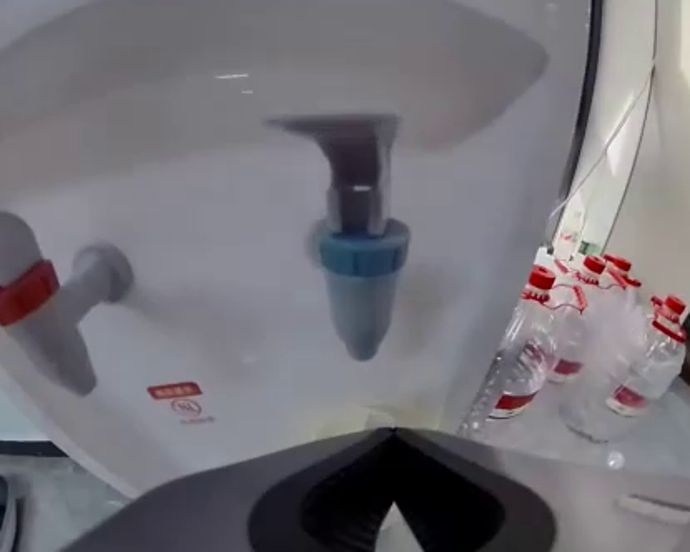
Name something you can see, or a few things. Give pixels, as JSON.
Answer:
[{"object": "red tap", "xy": [24, 295]}]

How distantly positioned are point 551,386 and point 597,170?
923mm

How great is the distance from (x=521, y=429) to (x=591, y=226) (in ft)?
2.974

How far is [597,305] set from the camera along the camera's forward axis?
1.438 feet

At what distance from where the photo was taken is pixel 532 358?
40.6 cm

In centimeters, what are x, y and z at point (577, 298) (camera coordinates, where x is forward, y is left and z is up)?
(44.6, -55.6, -3.8)

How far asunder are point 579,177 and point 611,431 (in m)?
1.034

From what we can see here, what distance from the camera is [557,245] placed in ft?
2.794

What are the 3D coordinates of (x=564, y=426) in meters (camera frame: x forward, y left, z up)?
(0.461, -0.611, -0.421)

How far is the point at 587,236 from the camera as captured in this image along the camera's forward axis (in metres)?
0.771

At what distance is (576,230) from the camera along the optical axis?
82.6cm

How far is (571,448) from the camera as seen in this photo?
1.379 ft

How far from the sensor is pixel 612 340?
1.415ft

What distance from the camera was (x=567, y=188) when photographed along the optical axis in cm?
85.3
